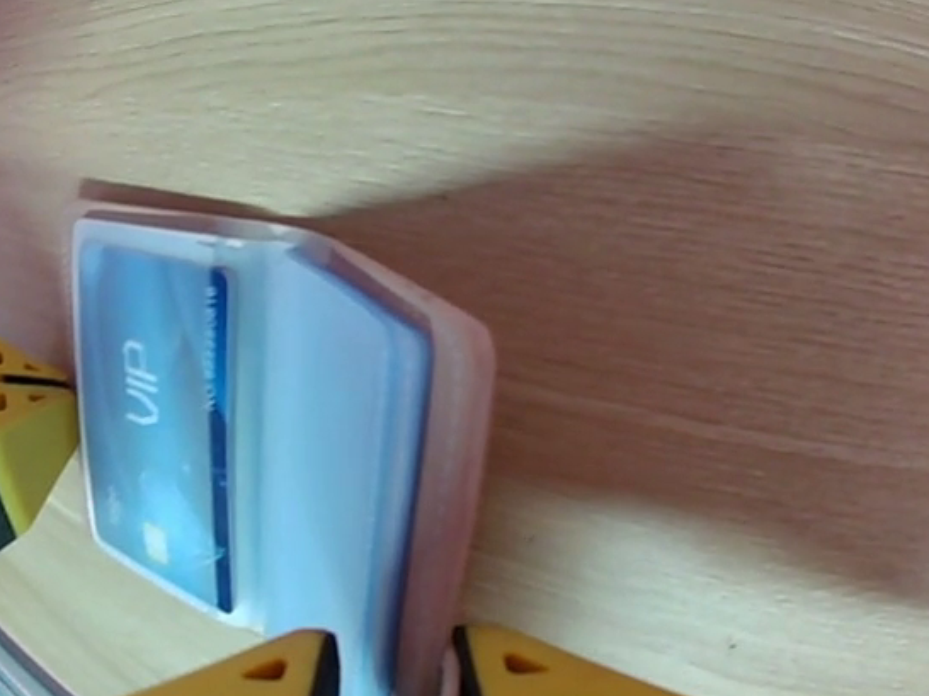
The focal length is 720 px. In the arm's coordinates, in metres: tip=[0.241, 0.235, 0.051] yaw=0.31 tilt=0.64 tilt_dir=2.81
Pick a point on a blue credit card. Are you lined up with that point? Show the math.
Blue credit card: pixel (152, 312)
Where the gripper would land, going straight down: (420, 639)
Offset right in the picture ≈ -0.085 m
Offset up in the picture ≈ 0.039 m
Picture right, in the arm's axes = (cos(yaw), sin(yaw)) = (cos(0.31), sin(0.31)) = (0.952, 0.305)
Picture up, in the arm's axes = (-sin(yaw), cos(yaw)) = (-0.305, 0.952)
Move = offset right · picture right + offset up · picture up = -0.085 · (0.952, 0.305) + 0.039 · (-0.305, 0.952) = (-0.093, 0.011) m
Goal = tip + move = (0.241, 0.235) + (-0.093, 0.011) = (0.148, 0.246) m
Distance to move = √((-0.093)² + 0.011²) = 0.094 m
Lined up (within 0.02 m)? 0.094 ≥ 0.02, so no
